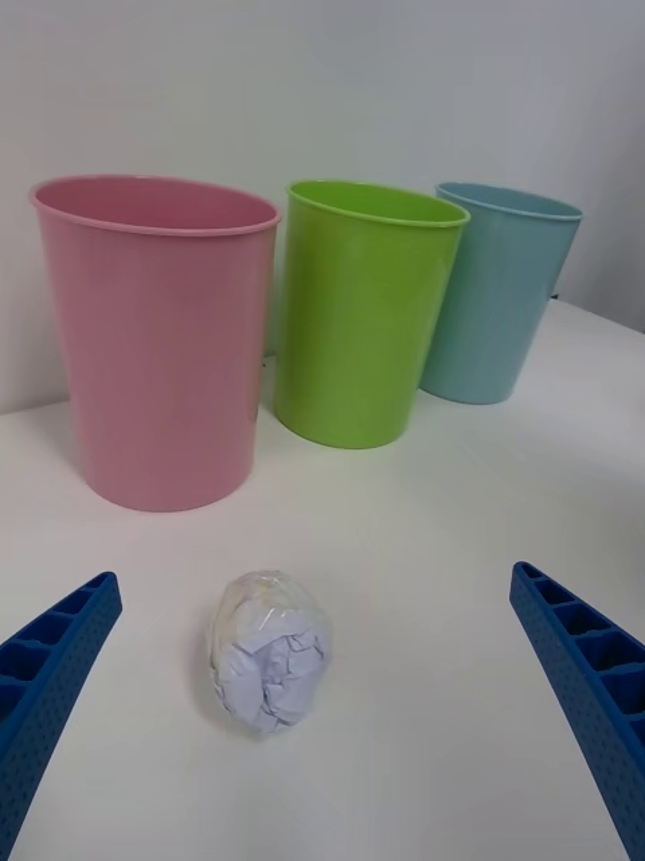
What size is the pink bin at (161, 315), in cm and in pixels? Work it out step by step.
Actual span ≈ 26.1 cm
Edge pixels: (121, 503), (157, 178)
Apparent span = √((157 - 121)² + (503 - 178)²) = 327 px
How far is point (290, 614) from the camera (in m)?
0.278
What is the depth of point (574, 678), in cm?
10.4
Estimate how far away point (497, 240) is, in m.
0.532
